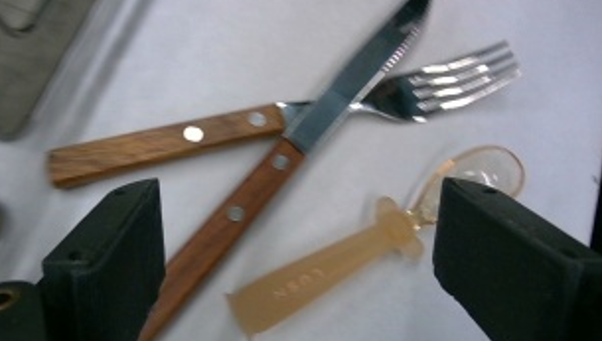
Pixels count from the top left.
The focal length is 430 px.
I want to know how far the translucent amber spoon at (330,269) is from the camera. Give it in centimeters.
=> Approximately 16.6 cm.
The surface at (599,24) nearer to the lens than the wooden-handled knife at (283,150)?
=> no
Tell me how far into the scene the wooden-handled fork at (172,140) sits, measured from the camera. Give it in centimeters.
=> Somewhere near 17.2 cm.
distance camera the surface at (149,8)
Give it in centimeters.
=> Looks like 20.0 cm.
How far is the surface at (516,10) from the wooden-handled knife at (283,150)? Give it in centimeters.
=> ~14.4 cm
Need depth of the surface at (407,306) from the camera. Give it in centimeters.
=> Estimated at 17.6 cm.
